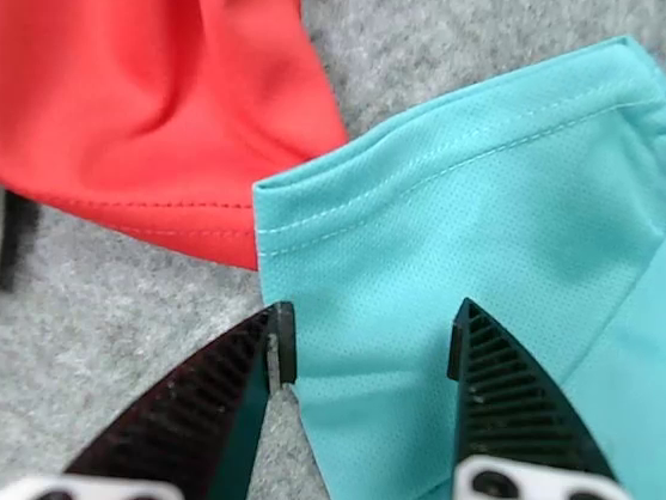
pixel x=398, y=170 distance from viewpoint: 128 mm
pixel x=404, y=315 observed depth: 137 mm
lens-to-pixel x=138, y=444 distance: 86 mm
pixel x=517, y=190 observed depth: 136 mm
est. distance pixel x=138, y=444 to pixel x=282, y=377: 42 mm
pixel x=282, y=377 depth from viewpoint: 123 mm
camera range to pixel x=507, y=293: 140 mm
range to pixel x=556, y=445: 87 mm
